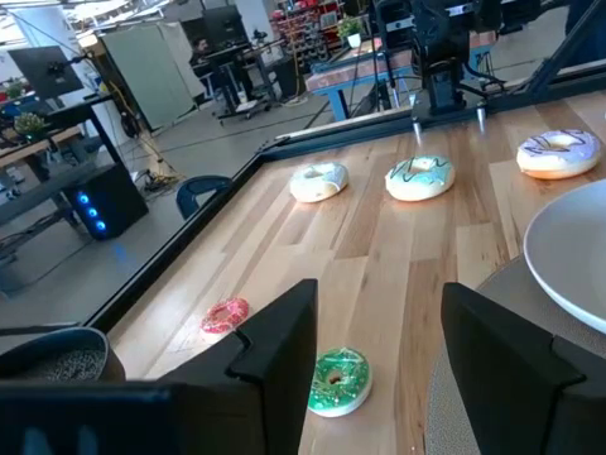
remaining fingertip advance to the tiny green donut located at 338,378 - 123mm
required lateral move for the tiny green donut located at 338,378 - left
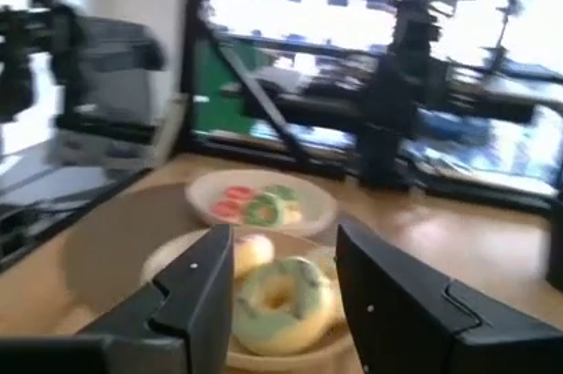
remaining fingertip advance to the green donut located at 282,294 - 204mm
